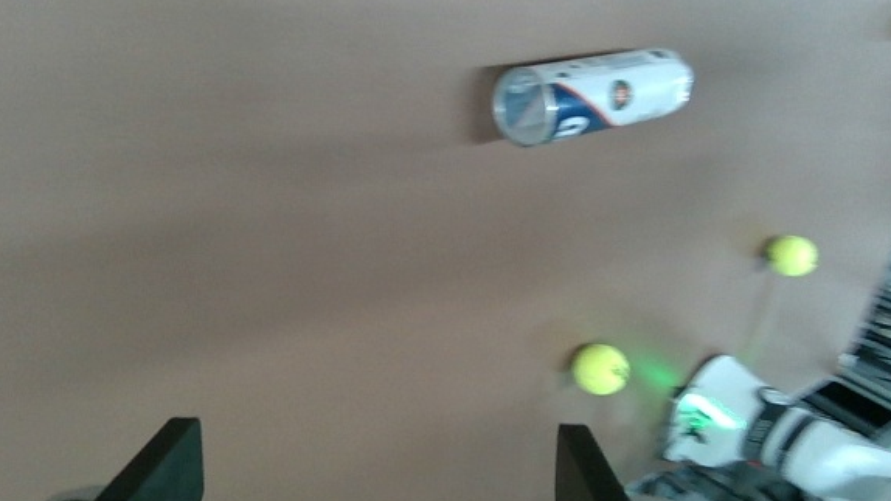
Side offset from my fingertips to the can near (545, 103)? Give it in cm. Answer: Right by 12.4 cm.
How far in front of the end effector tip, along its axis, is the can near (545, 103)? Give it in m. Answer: Around 0.390 m.
